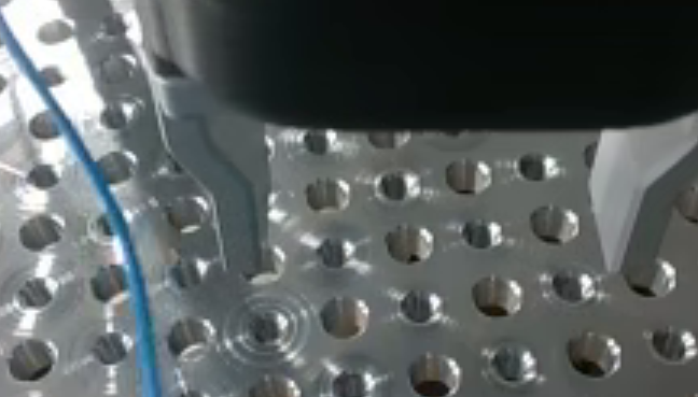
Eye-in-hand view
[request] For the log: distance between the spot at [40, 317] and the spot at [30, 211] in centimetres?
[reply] 2.6
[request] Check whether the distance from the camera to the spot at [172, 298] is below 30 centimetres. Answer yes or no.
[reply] Yes
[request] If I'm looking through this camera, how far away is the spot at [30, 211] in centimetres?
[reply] 19.8
